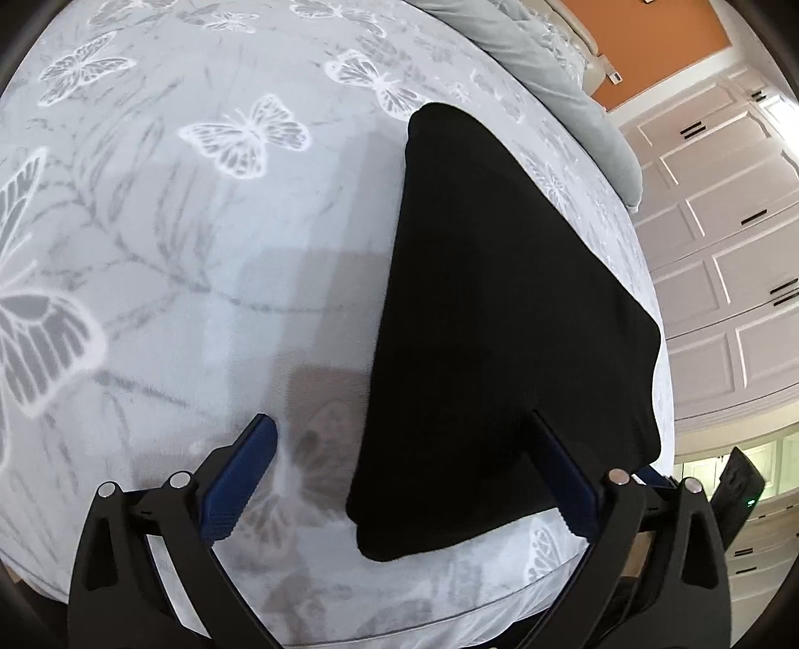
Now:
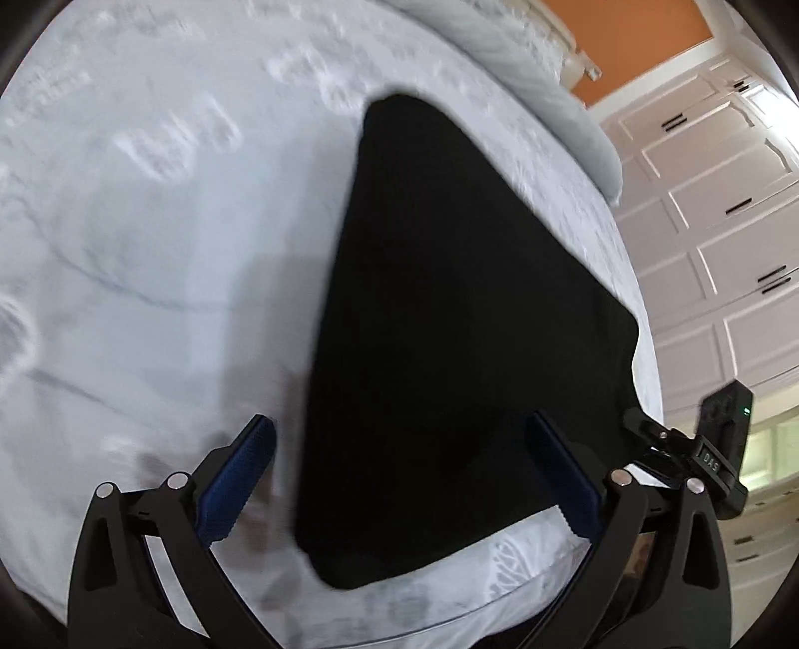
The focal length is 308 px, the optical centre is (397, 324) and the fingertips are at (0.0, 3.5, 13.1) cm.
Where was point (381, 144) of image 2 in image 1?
[426, 149]
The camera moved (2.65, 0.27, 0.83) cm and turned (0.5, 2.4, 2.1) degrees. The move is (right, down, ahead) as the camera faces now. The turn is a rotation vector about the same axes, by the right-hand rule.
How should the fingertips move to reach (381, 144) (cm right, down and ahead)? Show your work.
In image 1: (426, 149)
Lens distortion: too large to triangulate
Depth by eye ≈ 19.0 cm
Right of the camera ≈ -1.1 cm
Down from the camera ≈ -12.7 cm
Offset = (right, down, depth) - fingertips = (-1.1, -12.7, 19.0) - (0.0, 3.5, 13.1) = (-1.1, -16.2, 5.9) cm
Would the fingertips close on that exact spot? no
